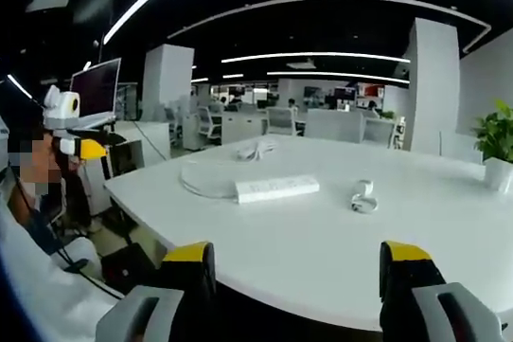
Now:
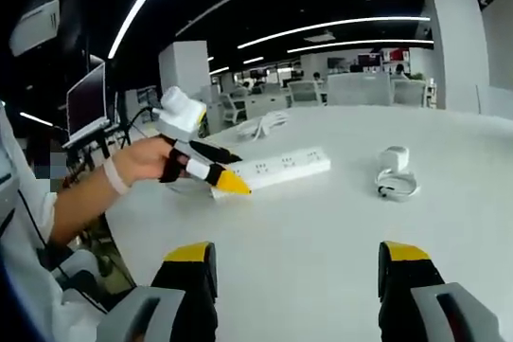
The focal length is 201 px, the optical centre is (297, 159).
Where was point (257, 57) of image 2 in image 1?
[238, 73]
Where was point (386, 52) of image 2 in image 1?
[362, 87]
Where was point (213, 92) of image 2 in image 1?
[191, 102]
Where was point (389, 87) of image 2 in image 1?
[361, 125]
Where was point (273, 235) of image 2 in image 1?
[291, 227]
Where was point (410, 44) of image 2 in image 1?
[386, 81]
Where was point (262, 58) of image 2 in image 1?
[242, 75]
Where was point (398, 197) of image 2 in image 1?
[364, 211]
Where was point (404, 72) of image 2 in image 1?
[376, 108]
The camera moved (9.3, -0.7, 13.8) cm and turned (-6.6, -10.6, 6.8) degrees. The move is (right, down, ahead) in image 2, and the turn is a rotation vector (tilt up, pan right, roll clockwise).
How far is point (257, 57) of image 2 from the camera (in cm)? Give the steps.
Match in image 1: (238, 73)
Lens distortion: too large to triangulate
Estimated depth: about 479.1 cm
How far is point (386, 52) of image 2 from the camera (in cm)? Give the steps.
Match in image 1: (362, 87)
Lens distortion: too large to triangulate
Estimated depth: about 415.9 cm
